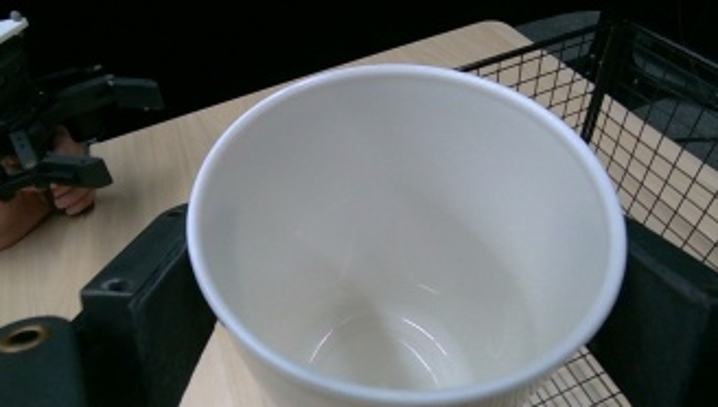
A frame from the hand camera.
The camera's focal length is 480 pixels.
Prompt: Let me know the depth of the cup at (403,259).
Response: 5.0 inches, roughly.

Prompt: Let me know the depth of the spot at (528,254).
Response: 3.7 inches, roughly.

Prompt: Let me know the depth of the spot at (60,226).
Response: 16.8 inches, roughly.

Prompt: Let me know the depth of the spot at (322,230).
Response: 4.3 inches, roughly.

Prompt: Let me know the depth of the spot at (666,353).
Response: 2.7 inches, roughly.

Prompt: Let me know the depth of the spot at (618,31).
Response: 10.0 inches, roughly.

Prompt: How far is the spot at (635,320) from me, looking through this camera?
Response: Maybe 2.9 inches.

Prompt: what is distance of the spot at (548,403) to the camera
Response: I'd estimate 11.2 inches.

